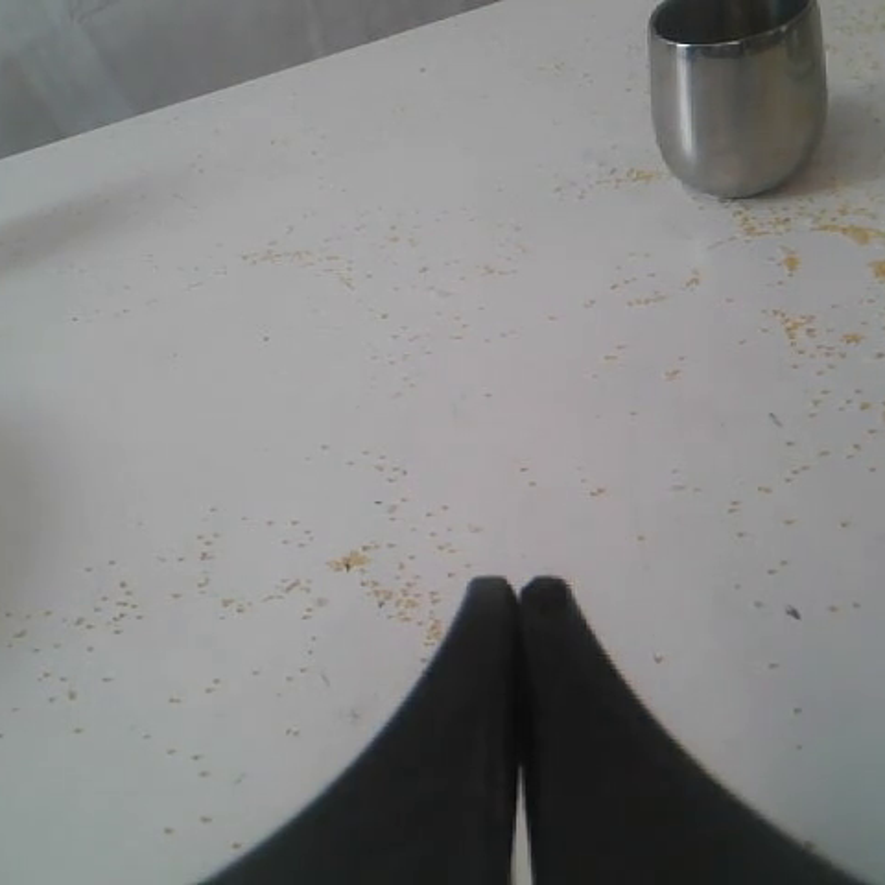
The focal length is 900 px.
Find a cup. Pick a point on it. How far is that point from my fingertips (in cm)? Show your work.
Where the fingertips would meet: at (516, 643), depth ≈ 12.0 cm
Cup: at (738, 65), depth ≈ 35.7 cm
Forward = object depth - fingertip depth = 35.7 - 12.0 = 23.7 cm
Right of the fingertips ≈ 9.0 cm
Down from the fingertips ≈ -16.3 cm
Straight-line distance = sqrt(forward^2 + right^2 + down^2) = sqrt(23.7^2 + 9.0^2 + (-16.3)^2) = 30.1 cm
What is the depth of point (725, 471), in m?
0.297
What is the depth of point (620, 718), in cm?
8.2
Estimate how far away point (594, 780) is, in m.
0.072
